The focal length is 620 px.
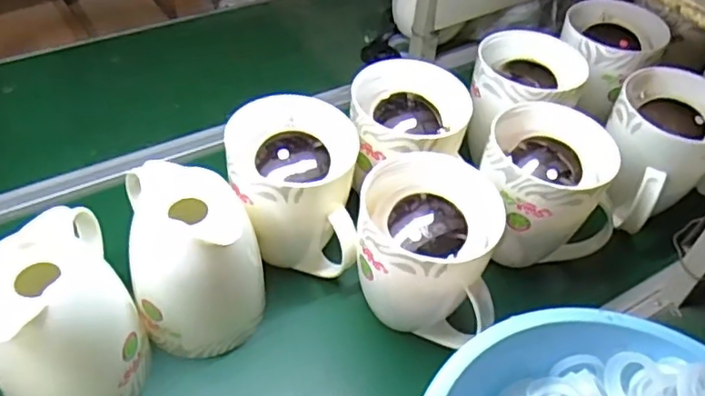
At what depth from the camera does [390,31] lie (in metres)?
1.191

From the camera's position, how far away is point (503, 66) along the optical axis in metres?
0.901

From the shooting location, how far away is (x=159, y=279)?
642mm

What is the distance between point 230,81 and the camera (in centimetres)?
108.6

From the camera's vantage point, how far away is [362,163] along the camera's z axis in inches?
30.58

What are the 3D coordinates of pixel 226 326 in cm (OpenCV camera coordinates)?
(-14.2, 14.5, 69.5)

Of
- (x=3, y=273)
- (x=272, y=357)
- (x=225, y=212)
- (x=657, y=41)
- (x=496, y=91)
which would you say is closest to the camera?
(x=3, y=273)

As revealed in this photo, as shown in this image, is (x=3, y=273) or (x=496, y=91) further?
(x=496, y=91)

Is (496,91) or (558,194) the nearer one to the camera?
(558,194)

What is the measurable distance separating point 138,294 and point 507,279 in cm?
47.0

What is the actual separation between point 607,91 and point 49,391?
0.839 meters

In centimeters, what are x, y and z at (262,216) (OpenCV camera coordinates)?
(-10.2, 2.1, 69.1)

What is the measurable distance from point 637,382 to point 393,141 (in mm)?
366

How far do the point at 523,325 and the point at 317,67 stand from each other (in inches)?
26.63

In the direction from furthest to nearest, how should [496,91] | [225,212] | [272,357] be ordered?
[496,91]
[272,357]
[225,212]

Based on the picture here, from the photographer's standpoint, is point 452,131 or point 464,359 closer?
point 464,359

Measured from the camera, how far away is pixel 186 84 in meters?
1.065

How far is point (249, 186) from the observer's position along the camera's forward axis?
0.689 m

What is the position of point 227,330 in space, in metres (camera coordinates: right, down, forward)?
(-0.142, 0.150, 0.700)

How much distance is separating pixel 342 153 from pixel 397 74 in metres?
0.151

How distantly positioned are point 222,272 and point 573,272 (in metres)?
0.505

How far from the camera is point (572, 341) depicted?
64.0cm

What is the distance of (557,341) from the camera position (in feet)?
2.102
